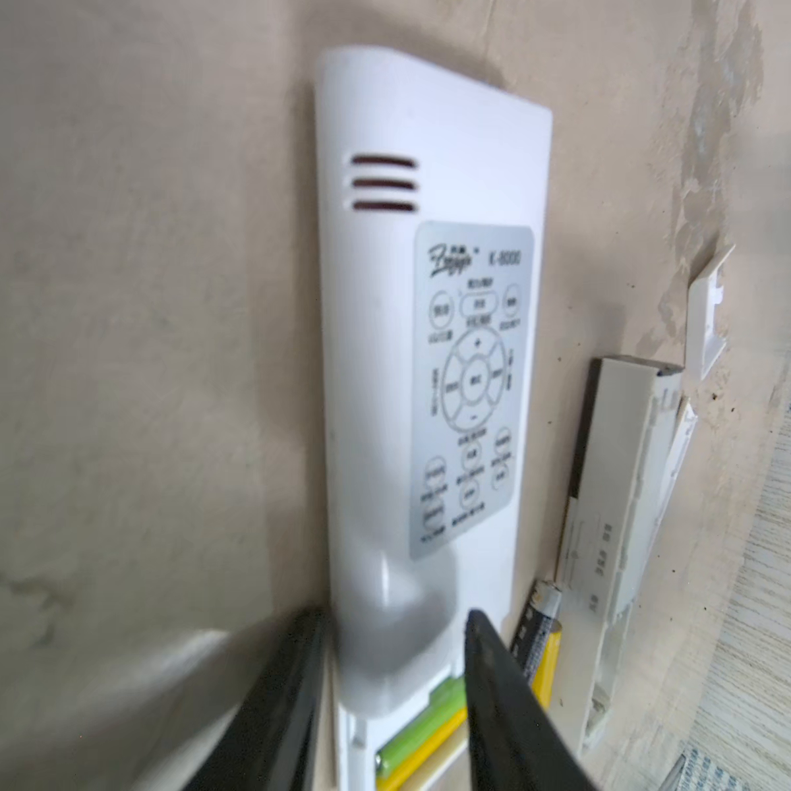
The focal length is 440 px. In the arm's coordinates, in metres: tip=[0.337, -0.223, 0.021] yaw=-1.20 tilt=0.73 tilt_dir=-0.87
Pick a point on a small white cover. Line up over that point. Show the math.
Small white cover: at (706, 314)
Spot straight below the gripper: (385, 637)
Offset right in the image ≈ 0.216 m
Offset up in the image ≈ 0.049 m
Image right, in the arm's axes = (cos(yaw), sin(yaw)) = (cos(-1.20), sin(-1.20)) = (0.362, -0.932)
Image up, in the arm's axes = (-sin(yaw), cos(yaw)) = (0.932, 0.362)
Move = offset right × image right + offset up × image up = 0.216 × (0.362, -0.932) + 0.049 × (0.932, 0.362) = (0.124, -0.184) m
Goal = tip + move = (0.337, -0.223) + (0.124, -0.184) = (0.461, -0.407) m
Length of the move = √(0.124² + (-0.184)²) = 0.222 m
Lined up before the move (within 0.02 m)? 0.222 ≥ 0.02, so no
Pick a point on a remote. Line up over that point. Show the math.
Remote: at (433, 384)
Spot straight below the gripper: (385, 637)
Offset right in the image ≈ 0.007 m
Offset up in the image ≈ 0.052 m
Image right, in the arm's axes = (cos(yaw), sin(yaw)) = (cos(-1.20), sin(-1.20)) = (0.362, -0.932)
Image up, in the arm's axes = (-sin(yaw), cos(yaw)) = (0.932, 0.362)
Move = offset right × image right + offset up × image up = 0.007 × (0.362, -0.932) + 0.052 × (0.932, 0.362) = (0.051, 0.012) m
Goal = tip + move = (0.337, -0.223) + (0.051, 0.012) = (0.388, -0.211) m
Length of the move = √(0.051² + 0.012²) = 0.052 m
Lined up before the move (within 0.02 m)? 0.052 ≥ 0.02, so no
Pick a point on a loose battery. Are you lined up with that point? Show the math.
Loose battery: at (539, 633)
Spot straight below the gripper: (385, 637)
Offset right in the image ≈ 0.077 m
Offset up in the image ≈ -0.048 m
Image right, in the arm's axes = (cos(yaw), sin(yaw)) = (cos(-1.20), sin(-1.20)) = (0.362, -0.932)
Image up, in the arm's axes = (-sin(yaw), cos(yaw)) = (0.932, 0.362)
Move = offset right × image right + offset up × image up = 0.077 × (0.362, -0.932) + (-0.048) × (0.932, 0.362) = (-0.017, -0.089) m
Goal = tip + move = (0.337, -0.223) + (-0.017, -0.089) = (0.320, -0.312) m
Length of the move = √((-0.017)² + (-0.089)²) = 0.091 m
Lined up (within 0.02 m)? 0.091 ≥ 0.02, so no
